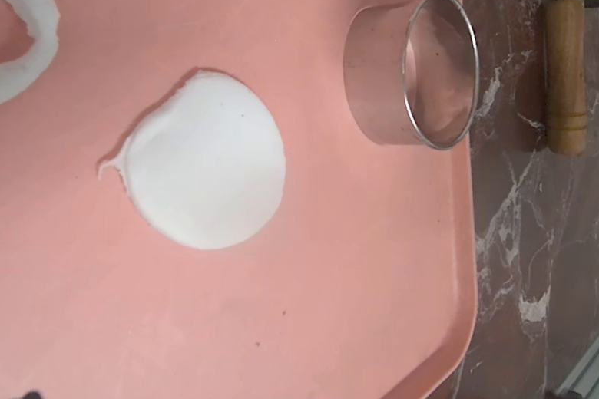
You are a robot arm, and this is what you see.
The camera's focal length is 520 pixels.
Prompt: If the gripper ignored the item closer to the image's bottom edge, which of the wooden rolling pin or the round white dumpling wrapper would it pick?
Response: The wooden rolling pin

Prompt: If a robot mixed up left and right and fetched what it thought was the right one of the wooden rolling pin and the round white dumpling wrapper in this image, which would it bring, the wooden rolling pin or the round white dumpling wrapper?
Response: The round white dumpling wrapper

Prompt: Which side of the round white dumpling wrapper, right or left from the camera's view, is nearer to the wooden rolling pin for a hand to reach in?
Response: Right

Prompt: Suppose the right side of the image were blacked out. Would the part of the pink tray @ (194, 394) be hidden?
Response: No

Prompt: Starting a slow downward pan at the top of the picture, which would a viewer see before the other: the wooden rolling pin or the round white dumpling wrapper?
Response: The wooden rolling pin

